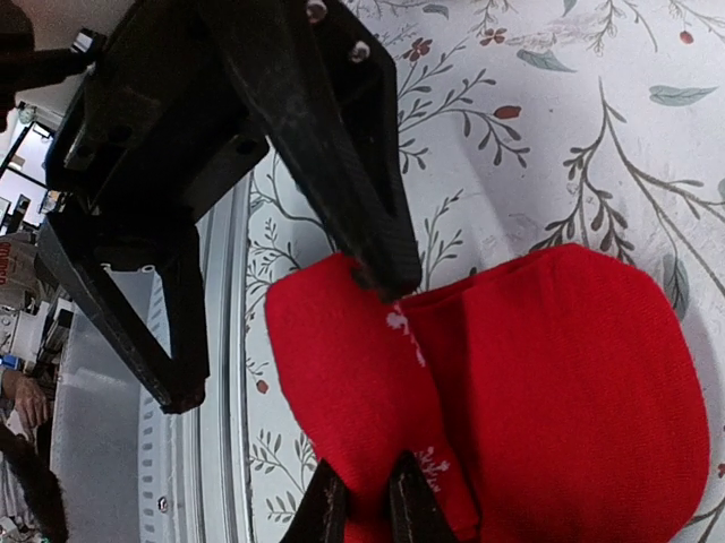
### If I drew a straight line from the spot at (564, 77) to the socks at (544, 386), how long would it be? In meters, please.
about 0.115 metres

### Work out how far the spot at (552, 158) is from the camera's viewpoint. In meters, please.
about 0.117 metres

### I'd like the distance from the camera to the socks at (544, 386). In meters, please.
about 0.086 metres

